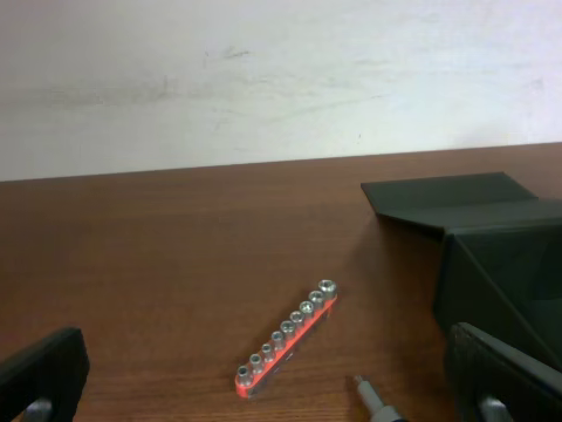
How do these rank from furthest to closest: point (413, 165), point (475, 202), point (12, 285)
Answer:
1. point (413, 165)
2. point (475, 202)
3. point (12, 285)

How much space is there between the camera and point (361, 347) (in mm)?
303

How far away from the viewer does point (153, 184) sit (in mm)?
582

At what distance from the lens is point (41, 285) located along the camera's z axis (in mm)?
389

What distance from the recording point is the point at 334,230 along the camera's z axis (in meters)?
0.450

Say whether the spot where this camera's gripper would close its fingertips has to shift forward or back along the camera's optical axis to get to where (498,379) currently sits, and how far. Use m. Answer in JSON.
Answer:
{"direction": "back", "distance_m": 0.019}

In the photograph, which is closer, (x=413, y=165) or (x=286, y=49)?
(x=286, y=49)

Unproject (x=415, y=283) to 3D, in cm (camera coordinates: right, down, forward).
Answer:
(12.7, 6.9, 36.5)

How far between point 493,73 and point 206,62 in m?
0.425

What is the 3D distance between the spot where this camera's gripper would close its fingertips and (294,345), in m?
0.217

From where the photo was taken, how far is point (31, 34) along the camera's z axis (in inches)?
20.40

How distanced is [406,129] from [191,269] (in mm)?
411

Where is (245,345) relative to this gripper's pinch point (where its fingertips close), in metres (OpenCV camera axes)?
(-0.025, 0.076, 0.216)

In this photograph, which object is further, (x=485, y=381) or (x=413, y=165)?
(x=413, y=165)

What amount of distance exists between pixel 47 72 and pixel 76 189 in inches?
6.97

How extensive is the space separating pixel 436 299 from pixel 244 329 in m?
0.166

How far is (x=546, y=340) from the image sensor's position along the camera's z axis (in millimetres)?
296

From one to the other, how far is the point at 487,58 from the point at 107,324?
0.605 meters

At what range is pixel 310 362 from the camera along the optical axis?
0.293 m

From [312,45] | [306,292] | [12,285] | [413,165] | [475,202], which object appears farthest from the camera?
[413,165]

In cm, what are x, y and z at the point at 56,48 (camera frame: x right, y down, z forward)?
(-32.1, -23.2, 52.8)

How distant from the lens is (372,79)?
0.571 m

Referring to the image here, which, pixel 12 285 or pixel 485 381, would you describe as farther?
pixel 12 285

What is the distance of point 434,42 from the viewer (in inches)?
21.54

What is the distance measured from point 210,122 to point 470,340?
55.7 cm

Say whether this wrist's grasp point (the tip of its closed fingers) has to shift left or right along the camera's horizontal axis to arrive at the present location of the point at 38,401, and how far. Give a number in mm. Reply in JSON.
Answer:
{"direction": "left", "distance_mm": 46}

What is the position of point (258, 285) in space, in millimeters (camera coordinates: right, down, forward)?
(-23, 73, 373)
